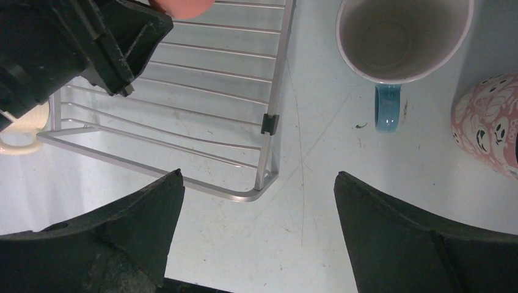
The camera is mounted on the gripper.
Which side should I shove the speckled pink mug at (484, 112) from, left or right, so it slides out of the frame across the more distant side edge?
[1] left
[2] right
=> [2] right
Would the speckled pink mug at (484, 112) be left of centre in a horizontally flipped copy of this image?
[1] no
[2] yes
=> [2] yes
